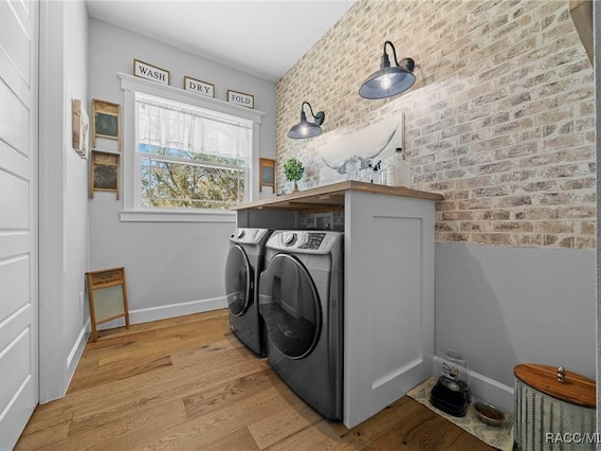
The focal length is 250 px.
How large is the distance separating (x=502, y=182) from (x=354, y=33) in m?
1.84

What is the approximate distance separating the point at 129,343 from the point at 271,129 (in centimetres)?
282

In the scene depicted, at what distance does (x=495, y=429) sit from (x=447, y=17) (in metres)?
2.27

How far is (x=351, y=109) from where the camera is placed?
90.5 inches

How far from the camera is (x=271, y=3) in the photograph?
2.15m

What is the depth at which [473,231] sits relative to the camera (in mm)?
1470

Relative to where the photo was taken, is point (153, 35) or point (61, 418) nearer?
point (61, 418)

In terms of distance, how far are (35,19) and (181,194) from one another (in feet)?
5.42

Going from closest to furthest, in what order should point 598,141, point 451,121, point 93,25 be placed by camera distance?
1. point 598,141
2. point 451,121
3. point 93,25

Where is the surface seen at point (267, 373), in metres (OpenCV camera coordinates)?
(-0.22, 0.95, 1.58)

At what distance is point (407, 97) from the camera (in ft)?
5.93

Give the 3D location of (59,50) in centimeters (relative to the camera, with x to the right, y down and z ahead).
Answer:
(-134, -97, 128)

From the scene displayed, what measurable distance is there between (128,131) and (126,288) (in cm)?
153

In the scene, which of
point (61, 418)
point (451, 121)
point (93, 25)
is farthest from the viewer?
point (93, 25)

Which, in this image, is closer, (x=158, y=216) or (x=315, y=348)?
(x=315, y=348)

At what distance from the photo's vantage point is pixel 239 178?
3.11m

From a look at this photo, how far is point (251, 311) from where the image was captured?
5.82 feet

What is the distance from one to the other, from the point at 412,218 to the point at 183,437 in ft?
5.16

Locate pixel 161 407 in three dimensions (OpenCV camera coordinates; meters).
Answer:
(-0.73, 0.95, 1.24)

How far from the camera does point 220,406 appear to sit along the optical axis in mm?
1273

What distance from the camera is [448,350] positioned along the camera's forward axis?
1.53 m

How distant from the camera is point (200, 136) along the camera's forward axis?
2777mm

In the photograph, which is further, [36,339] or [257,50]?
[257,50]
